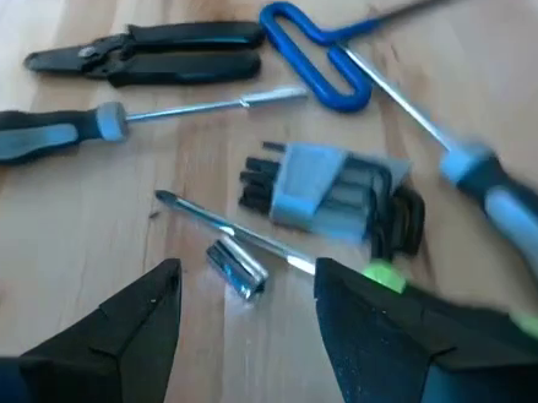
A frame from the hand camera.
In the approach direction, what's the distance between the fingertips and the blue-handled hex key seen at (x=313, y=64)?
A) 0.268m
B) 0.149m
B

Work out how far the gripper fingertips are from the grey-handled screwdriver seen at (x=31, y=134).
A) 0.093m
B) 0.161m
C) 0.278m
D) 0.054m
B

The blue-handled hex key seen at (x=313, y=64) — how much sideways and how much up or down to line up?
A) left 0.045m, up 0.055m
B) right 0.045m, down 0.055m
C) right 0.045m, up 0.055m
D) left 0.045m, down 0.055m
C

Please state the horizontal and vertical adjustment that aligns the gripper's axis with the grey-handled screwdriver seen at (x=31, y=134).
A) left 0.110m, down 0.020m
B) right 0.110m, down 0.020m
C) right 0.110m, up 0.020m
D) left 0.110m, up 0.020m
D

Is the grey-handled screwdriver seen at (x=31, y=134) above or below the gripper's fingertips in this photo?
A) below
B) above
B

